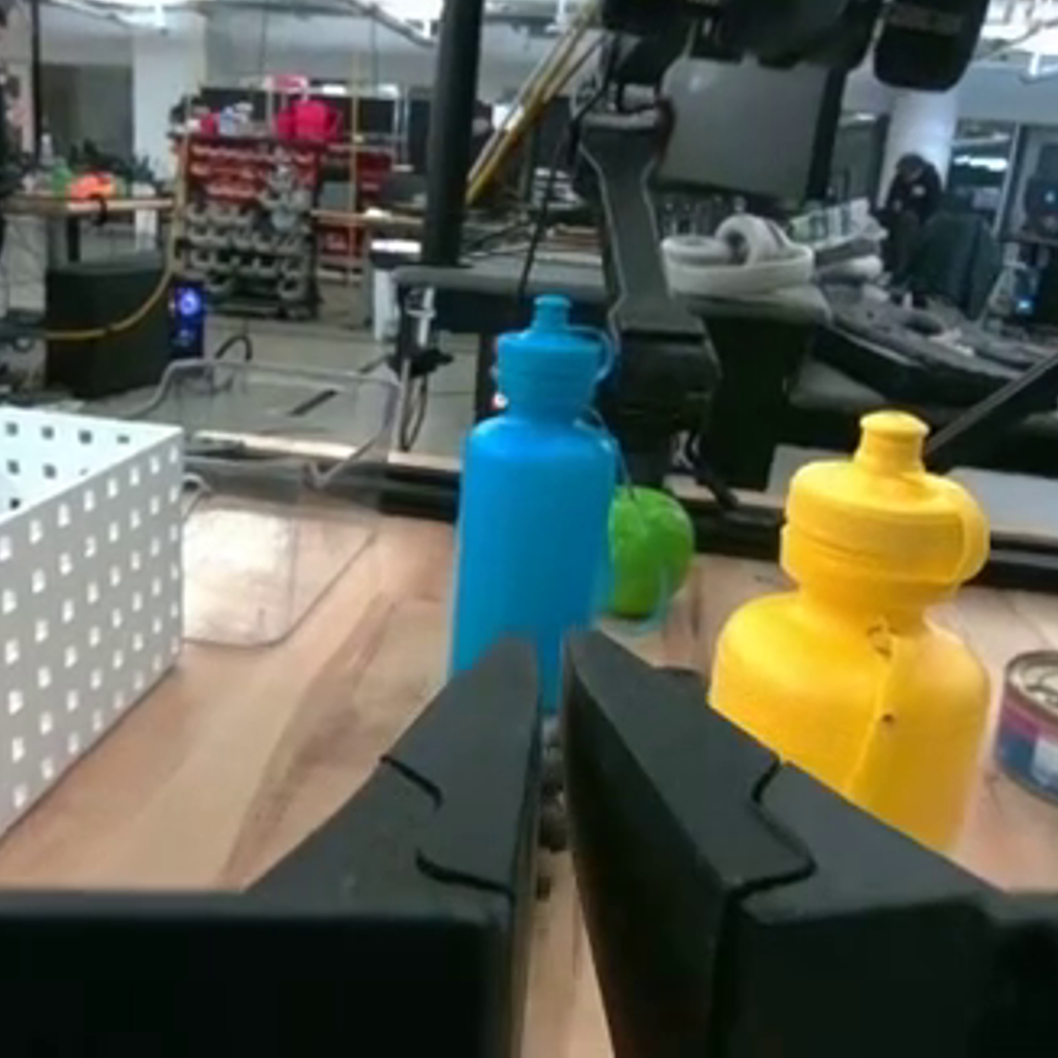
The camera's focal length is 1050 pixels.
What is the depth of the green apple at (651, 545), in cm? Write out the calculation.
True span ≈ 7.3 cm
Opposite edges: (651, 490), (651, 613)
Span in the image = 613 - 490 = 123 px
Distance from the camera = focal length * true span / span in the image = 1050 * 7.3 / 123 = 62.3 cm
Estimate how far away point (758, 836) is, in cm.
6.4
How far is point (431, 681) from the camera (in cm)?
53.6
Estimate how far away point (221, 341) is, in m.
5.209
